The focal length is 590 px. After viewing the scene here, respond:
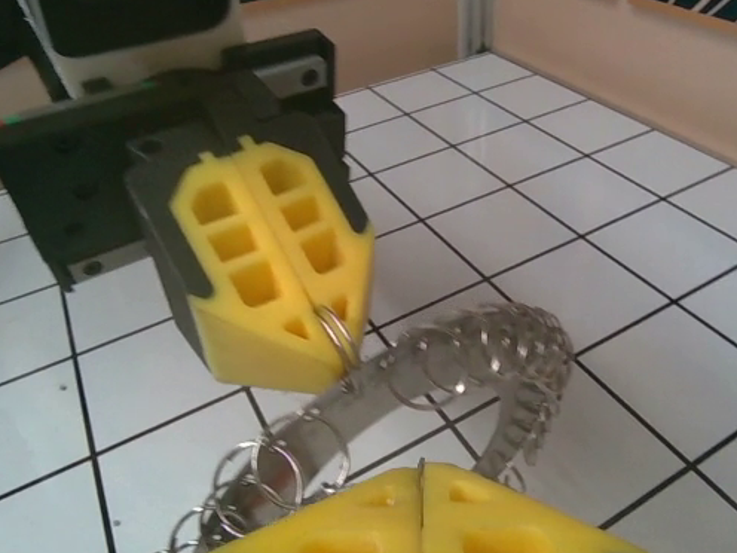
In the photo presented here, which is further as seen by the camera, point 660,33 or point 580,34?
point 580,34

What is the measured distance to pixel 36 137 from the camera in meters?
0.146

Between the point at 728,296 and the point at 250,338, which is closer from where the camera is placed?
the point at 250,338

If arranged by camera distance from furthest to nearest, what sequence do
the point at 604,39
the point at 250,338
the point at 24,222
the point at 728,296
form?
the point at 604,39
the point at 728,296
the point at 24,222
the point at 250,338

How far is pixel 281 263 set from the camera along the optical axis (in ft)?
0.474

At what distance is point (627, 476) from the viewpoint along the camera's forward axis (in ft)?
1.053

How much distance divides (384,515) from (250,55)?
15.0 cm

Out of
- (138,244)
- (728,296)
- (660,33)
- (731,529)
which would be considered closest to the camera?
(138,244)

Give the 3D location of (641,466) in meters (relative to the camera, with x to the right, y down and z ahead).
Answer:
(0.157, 0.109, 0.325)

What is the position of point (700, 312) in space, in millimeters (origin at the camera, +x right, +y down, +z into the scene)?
(242, 27, 410)

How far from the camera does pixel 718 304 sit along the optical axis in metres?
0.414

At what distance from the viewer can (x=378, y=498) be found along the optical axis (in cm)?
8.0

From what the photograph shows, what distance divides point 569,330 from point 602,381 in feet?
0.158

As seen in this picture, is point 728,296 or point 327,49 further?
point 728,296

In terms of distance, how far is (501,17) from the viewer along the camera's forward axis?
0.849m

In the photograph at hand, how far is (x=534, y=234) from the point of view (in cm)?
50.2

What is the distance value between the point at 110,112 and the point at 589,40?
70.0 centimetres

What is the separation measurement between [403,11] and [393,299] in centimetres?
54.6

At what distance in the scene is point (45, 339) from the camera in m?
0.462

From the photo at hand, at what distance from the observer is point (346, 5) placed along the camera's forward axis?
0.793 m

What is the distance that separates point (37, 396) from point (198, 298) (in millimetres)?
348

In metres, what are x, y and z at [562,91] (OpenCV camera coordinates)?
(0.241, -0.230, 0.715)

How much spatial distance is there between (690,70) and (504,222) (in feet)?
0.953
